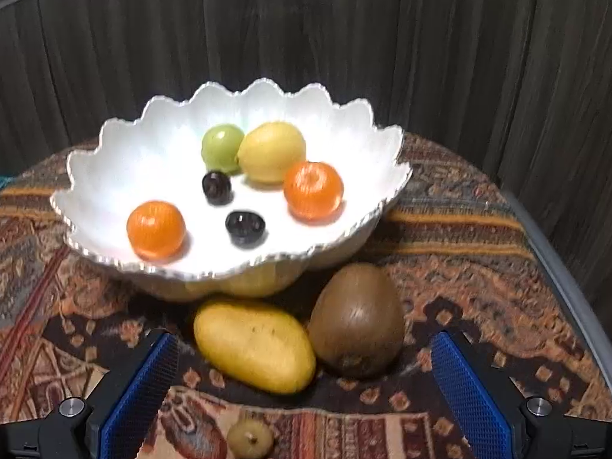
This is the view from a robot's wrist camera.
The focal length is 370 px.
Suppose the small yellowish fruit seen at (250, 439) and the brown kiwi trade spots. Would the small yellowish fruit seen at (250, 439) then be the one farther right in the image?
yes
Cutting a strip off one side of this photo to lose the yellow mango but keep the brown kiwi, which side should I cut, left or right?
left
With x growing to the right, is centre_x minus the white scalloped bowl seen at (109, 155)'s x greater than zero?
yes
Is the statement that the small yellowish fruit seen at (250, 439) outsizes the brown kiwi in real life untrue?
yes
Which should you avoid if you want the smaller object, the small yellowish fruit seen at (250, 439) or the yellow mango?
the yellow mango
